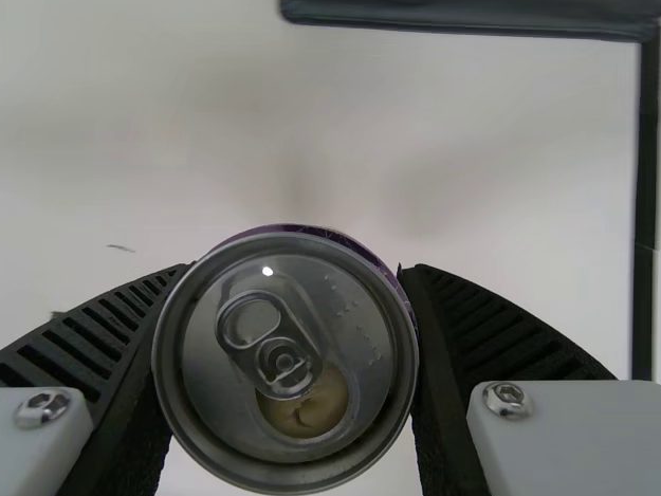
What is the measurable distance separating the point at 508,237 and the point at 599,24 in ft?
0.59

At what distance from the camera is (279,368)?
83 millimetres

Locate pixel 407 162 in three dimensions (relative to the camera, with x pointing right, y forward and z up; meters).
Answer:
(0.061, 0.329, 0.068)

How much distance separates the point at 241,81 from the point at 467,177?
198 millimetres

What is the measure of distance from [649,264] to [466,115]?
0.595 ft

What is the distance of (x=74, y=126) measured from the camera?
0.34 metres

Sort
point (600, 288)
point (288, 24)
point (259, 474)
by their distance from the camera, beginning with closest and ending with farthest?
point (259, 474), point (600, 288), point (288, 24)

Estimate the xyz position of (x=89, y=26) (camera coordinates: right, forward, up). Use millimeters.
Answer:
(-204, 349, 187)

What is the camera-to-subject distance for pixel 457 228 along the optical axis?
323 millimetres

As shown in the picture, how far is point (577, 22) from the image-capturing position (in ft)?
1.05

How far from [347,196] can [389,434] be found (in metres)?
0.26

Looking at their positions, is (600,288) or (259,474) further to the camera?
(600,288)

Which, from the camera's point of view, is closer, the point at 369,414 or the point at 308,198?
the point at 369,414

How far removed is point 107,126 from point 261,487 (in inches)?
13.48

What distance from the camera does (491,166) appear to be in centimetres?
32.6

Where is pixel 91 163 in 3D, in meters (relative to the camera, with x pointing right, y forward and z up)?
(-0.197, 0.340, 0.070)

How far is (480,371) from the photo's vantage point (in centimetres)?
7.6

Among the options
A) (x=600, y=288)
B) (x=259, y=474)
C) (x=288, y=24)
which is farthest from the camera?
(x=288, y=24)

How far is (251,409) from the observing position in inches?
3.39

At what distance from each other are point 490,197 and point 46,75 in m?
0.38

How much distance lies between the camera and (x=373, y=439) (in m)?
0.09

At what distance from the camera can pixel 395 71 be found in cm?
33.5

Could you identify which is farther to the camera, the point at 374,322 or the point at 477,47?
the point at 477,47
